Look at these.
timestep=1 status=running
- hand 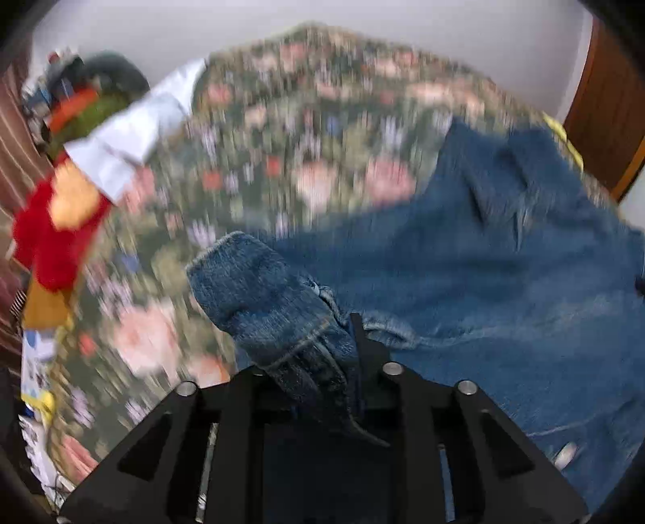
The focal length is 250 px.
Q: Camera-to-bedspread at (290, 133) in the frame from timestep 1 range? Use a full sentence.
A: The camera is separated from the bedspread at (290, 133) in the frame from timestep 1 by 9.7 inches.
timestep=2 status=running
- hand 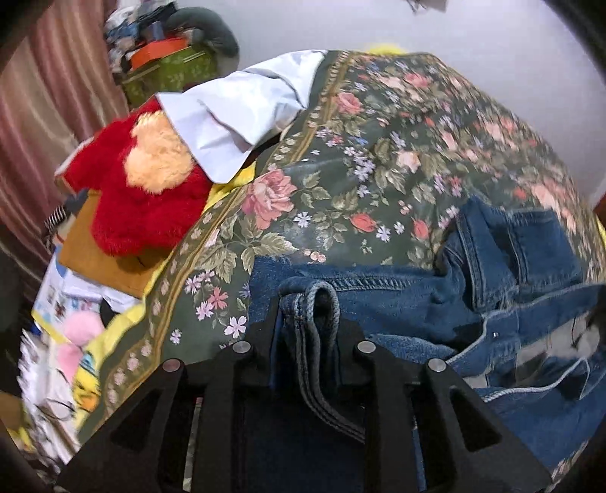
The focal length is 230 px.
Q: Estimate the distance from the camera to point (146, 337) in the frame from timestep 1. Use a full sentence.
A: The depth of point (146, 337) in the frame from timestep 1 is 5.4 inches.
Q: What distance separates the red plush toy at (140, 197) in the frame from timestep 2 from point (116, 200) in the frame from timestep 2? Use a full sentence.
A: The distance from the red plush toy at (140, 197) in the frame from timestep 2 to point (116, 200) in the frame from timestep 2 is 1.4 inches.
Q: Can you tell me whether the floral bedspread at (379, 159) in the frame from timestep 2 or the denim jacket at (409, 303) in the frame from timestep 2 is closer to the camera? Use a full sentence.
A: Of the floral bedspread at (379, 159) in the frame from timestep 2 and the denim jacket at (409, 303) in the frame from timestep 2, the camera is closer to the denim jacket.
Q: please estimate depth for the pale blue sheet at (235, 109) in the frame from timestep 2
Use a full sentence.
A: The distance from the camera to the pale blue sheet at (235, 109) in the frame from timestep 2 is 12.1 inches.
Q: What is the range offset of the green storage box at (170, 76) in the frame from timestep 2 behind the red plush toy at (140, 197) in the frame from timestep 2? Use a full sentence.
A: The front-to-back separation from the red plush toy at (140, 197) in the frame from timestep 2 back to the green storage box at (170, 76) in the frame from timestep 2 is 21.6 inches.
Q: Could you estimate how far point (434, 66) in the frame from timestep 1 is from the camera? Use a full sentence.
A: From the look of it, point (434, 66) in the frame from timestep 1 is 15.5 inches from the camera.
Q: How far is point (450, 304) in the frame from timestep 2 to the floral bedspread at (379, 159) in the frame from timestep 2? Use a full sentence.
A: The actual distance between point (450, 304) in the frame from timestep 2 and the floral bedspread at (379, 159) in the frame from timestep 2 is close to 6.2 inches.
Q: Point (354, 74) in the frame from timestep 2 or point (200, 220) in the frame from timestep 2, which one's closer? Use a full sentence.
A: Between point (354, 74) in the frame from timestep 2 and point (200, 220) in the frame from timestep 2, the nearer to the camera turns out to be point (200, 220) in the frame from timestep 2.
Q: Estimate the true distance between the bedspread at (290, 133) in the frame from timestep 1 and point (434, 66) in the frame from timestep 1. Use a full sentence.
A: A string stretched from the bedspread at (290, 133) in the frame from timestep 1 to point (434, 66) in the frame from timestep 1 would measure 17.5 inches.
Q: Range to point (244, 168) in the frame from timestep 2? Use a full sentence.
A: Measured from the camera, point (244, 168) in the frame from timestep 2 is 11.4 inches away.
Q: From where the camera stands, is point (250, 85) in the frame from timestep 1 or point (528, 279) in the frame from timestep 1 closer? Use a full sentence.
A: From the camera's viewpoint, the closer of point (250, 85) in the frame from timestep 1 and point (528, 279) in the frame from timestep 1 is point (528, 279) in the frame from timestep 1.
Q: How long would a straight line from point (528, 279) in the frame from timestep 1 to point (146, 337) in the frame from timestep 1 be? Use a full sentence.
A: The estimated distance from point (146, 337) in the frame from timestep 1 to point (528, 279) in the frame from timestep 1 is 11.4 inches.
